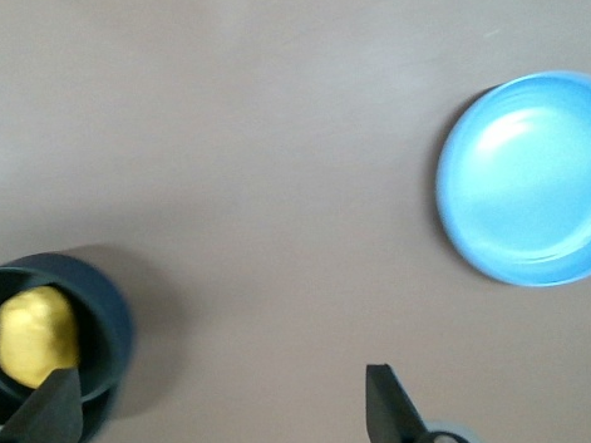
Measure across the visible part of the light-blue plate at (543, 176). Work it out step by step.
Physical size ≈ 19.8 cm
Opposite edges: (544, 73), (544, 285)
Size in pixels = 285 - 73 = 212 px
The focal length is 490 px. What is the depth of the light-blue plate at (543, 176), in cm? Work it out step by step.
Depth = focal length * physical size / size in pixels = 490 * 19.8 / 212 = 45.8 cm
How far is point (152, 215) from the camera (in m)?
0.461
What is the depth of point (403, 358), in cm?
47.9
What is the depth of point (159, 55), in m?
0.448
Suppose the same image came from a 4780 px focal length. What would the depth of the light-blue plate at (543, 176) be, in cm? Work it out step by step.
Depth = focal length * physical size / size in pixels = 4780 * 19.8 / 212 = 446.4 cm
